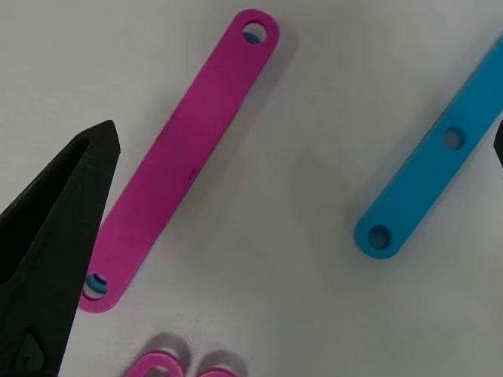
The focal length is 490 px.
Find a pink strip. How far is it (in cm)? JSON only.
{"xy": [200, 118], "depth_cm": 18.8}
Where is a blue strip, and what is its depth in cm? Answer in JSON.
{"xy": [391, 219], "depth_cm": 19.3}
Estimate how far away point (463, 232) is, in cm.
20.4
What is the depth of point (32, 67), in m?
0.20
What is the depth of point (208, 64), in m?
0.19
